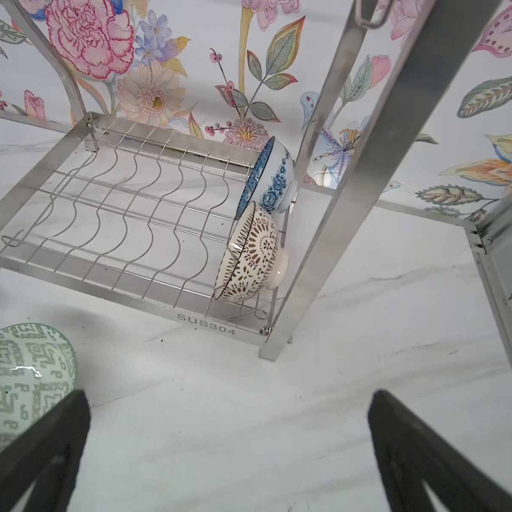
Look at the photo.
How should the gripper move laterally to line up with the blue floral bowl at (272, 181): to the right or to the left?
Right.

Considering only the image, should the brown lattice bowl at (251, 253) be slid left or right to align with the gripper?
Left.

Would going 4 in forward take the gripper's fingertips beyond the blue floral bowl at (272, 181)? Yes or no?
No.

